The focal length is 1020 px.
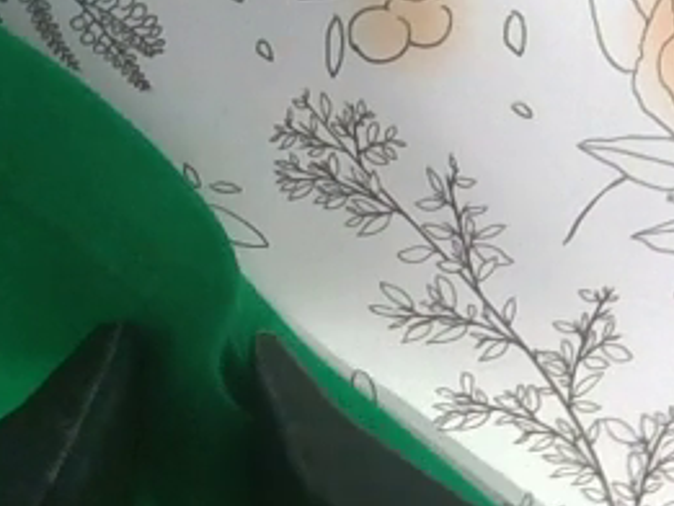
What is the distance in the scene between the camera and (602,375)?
16.6 cm

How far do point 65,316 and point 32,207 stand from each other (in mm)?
17

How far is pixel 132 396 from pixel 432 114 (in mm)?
56

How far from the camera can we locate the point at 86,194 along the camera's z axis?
0.132 meters

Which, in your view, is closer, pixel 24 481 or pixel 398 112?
pixel 24 481

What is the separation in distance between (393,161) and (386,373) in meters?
0.037

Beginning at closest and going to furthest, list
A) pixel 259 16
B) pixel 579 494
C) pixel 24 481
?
1. pixel 24 481
2. pixel 259 16
3. pixel 579 494

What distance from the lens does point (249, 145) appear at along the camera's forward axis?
0.471 ft

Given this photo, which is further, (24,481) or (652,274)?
(652,274)

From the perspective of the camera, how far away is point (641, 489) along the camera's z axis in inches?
7.01

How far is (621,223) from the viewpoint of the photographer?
0.500 ft

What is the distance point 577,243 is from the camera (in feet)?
0.504

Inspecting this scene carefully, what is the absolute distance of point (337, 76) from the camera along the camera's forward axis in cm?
13.9

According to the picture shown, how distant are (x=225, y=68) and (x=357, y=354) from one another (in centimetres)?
5.1

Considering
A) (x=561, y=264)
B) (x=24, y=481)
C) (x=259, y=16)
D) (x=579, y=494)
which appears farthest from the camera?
(x=579, y=494)

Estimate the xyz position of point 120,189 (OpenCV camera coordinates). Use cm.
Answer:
(-2.9, -0.8, 13.2)

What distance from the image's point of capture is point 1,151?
0.423 ft

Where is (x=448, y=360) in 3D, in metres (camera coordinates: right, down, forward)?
(0.017, 0.017, 0.163)

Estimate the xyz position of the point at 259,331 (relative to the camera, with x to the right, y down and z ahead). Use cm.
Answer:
(-1.1, 1.1, 14.6)

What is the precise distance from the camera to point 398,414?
16.8 cm

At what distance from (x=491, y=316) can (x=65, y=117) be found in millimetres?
71

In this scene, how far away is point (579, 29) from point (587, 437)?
0.227 ft
